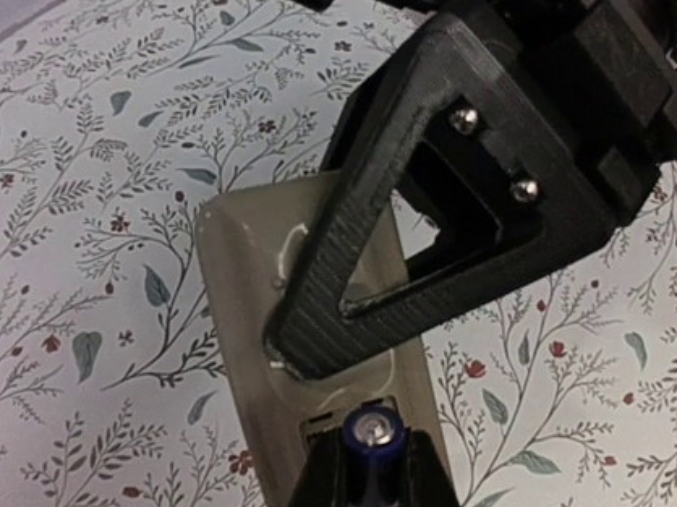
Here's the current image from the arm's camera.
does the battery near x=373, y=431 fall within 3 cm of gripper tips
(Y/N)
Y.
